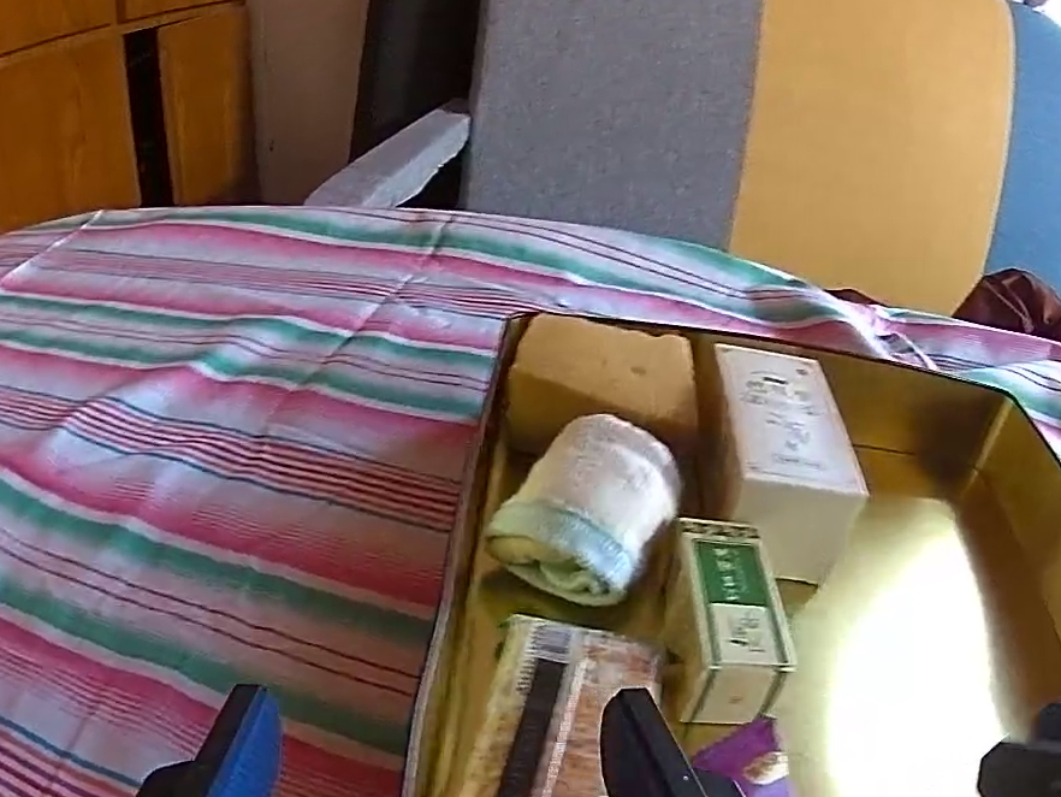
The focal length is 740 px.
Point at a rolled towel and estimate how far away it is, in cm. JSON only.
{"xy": [588, 506], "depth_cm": 24.7}
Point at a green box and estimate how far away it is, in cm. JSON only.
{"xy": [731, 613], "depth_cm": 21.9}
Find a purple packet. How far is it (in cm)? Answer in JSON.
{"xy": [745, 753], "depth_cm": 17.7}
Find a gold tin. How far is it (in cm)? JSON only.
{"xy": [1043, 520], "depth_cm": 26.4}
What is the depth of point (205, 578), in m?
0.278
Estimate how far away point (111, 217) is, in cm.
57.7
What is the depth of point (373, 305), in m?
0.447
